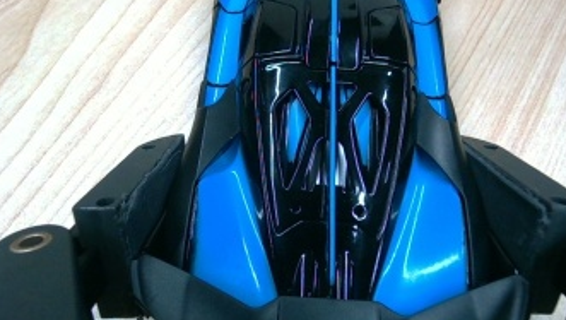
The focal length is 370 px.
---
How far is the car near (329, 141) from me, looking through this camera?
Depth: 2.8 inches.
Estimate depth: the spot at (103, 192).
About 2.6 inches.
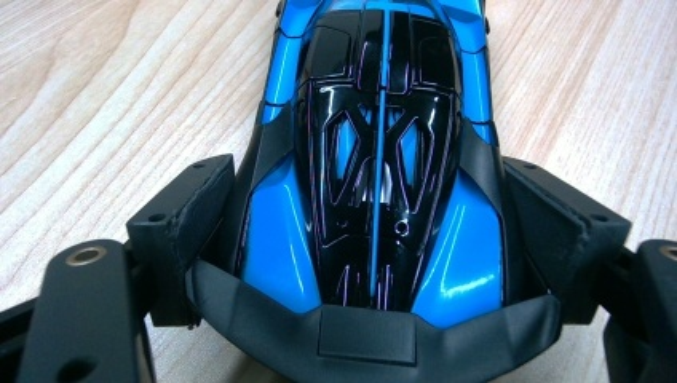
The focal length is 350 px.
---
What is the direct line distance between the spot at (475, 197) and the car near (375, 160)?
Somewhere around 0.9 inches.
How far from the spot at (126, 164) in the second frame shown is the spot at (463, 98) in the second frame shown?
Around 4.1 inches.
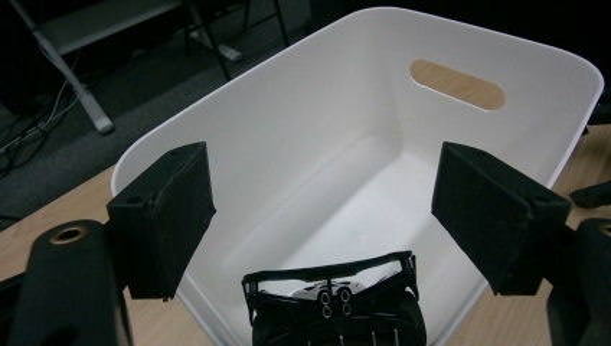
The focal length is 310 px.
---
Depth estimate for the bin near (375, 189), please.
Somewhere near 12.7 inches.
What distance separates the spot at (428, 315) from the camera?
I'd say 9.5 inches.
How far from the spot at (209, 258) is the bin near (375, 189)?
About 6.8 inches.
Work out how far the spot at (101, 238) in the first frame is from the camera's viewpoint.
The spot at (101, 238) in the first frame sits about 2.4 inches away.
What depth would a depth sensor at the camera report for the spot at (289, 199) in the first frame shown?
It's about 2.7 inches away.
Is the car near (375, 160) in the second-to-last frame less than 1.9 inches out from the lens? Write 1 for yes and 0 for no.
0
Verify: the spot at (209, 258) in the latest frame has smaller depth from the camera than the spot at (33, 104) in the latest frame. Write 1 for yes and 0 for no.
1
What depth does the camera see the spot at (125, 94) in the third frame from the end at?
It's 4.8 inches away.
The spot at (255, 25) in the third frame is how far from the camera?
Approximately 74.6 inches.
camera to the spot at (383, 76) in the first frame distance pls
Roughly 3.0 inches.
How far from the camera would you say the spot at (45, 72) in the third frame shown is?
The camera is 62.2 inches from the spot at (45, 72) in the third frame shown.
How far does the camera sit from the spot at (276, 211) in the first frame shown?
Looks like 2.7 inches.
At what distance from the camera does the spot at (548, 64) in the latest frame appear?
Looks like 8.2 inches.
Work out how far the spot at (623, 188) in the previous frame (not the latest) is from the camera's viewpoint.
Looks like 4.4 inches.
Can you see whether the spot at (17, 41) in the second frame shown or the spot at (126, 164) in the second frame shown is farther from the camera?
the spot at (17, 41) in the second frame shown
